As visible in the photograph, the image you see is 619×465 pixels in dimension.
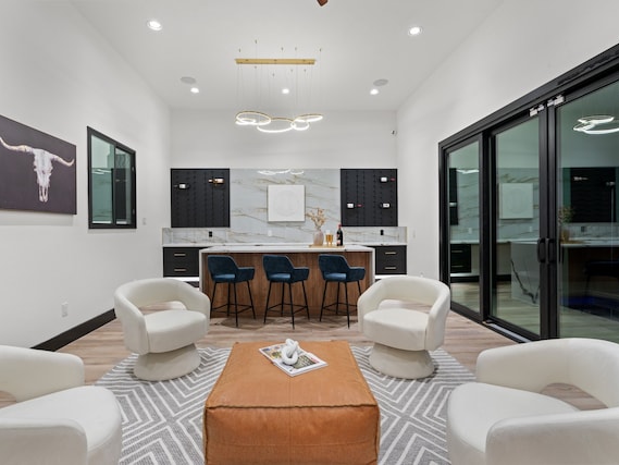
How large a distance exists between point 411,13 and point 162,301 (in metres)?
4.24

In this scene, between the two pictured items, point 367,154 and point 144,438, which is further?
point 367,154

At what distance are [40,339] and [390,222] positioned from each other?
240 inches

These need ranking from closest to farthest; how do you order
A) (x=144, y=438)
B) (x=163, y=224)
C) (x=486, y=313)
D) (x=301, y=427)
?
(x=301, y=427) → (x=144, y=438) → (x=486, y=313) → (x=163, y=224)

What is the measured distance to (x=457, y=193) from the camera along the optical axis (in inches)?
195

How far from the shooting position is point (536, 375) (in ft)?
5.26

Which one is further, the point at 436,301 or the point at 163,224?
the point at 163,224

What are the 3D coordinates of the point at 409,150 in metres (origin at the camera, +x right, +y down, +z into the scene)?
(1.95, -1.60, 6.38)

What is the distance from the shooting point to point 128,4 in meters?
3.48

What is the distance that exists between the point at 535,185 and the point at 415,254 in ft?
9.69

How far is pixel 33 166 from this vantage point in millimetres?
2910

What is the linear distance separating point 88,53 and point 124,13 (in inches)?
26.7

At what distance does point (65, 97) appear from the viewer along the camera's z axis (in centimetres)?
341

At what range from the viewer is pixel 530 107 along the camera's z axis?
11.0ft

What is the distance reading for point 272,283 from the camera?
4.57 m

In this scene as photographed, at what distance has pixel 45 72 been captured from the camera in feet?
10.2

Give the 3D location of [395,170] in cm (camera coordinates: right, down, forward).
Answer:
(186, -135, 707)

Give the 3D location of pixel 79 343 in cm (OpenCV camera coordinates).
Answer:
(-250, 121, 338)

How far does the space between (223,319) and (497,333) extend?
3.42m

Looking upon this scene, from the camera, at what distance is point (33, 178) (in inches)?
114

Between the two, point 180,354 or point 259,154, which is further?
point 259,154

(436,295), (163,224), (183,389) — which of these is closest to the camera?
(183,389)

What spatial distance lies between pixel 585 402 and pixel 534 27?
10.8 ft
